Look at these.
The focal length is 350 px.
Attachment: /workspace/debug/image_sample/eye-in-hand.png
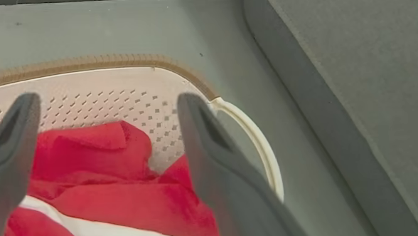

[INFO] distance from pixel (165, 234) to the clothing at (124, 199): 0.045 m.
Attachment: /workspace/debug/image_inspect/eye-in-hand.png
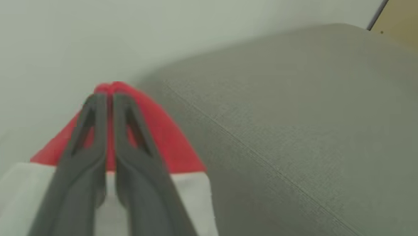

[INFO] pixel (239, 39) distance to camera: 1.052 m.
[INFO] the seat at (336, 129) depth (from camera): 0.708 m.
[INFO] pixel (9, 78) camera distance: 0.524 m.
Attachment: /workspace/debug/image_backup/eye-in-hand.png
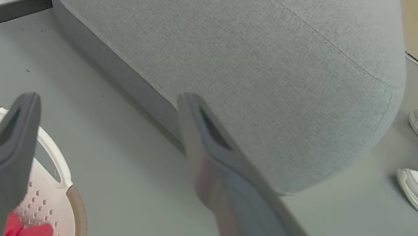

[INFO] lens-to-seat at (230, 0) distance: 0.469 m.
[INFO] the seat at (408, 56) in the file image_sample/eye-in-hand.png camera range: 0.479 m.
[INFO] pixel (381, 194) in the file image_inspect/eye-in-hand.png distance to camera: 0.623 m.
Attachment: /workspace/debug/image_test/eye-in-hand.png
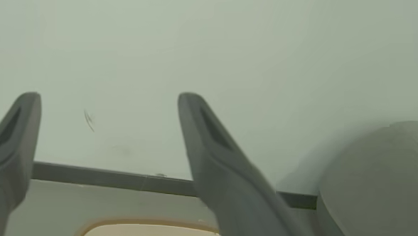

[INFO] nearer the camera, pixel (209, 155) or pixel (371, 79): Pixel (209, 155).
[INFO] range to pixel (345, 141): 0.871 m.
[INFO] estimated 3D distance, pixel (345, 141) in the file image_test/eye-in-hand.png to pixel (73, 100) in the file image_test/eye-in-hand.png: 0.594 m.
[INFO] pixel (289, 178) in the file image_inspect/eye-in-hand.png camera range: 0.609 m.
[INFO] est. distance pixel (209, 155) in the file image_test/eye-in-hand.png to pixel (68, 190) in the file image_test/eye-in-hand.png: 0.704 m.
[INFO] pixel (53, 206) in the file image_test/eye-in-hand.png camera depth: 0.668 m.
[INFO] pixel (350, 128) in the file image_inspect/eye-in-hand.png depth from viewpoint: 0.732 m.
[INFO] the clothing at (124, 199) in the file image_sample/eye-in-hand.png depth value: 0.325 m.
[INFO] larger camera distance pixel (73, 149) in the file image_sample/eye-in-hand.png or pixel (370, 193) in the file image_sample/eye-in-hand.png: Pixel (370, 193) in the file image_sample/eye-in-hand.png.
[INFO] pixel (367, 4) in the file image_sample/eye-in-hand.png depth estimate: 0.490 m.
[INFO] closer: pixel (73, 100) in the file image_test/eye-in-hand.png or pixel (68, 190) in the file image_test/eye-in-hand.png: Pixel (73, 100) in the file image_test/eye-in-hand.png.
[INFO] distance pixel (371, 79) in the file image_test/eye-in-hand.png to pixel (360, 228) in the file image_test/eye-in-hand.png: 0.279 m.
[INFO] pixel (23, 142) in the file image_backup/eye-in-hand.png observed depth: 0.079 m.
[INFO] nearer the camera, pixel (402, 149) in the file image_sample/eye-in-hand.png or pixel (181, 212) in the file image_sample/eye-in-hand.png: Pixel (181, 212) in the file image_sample/eye-in-hand.png.
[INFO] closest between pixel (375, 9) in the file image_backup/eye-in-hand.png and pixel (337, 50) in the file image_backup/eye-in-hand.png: Pixel (337, 50) in the file image_backup/eye-in-hand.png.
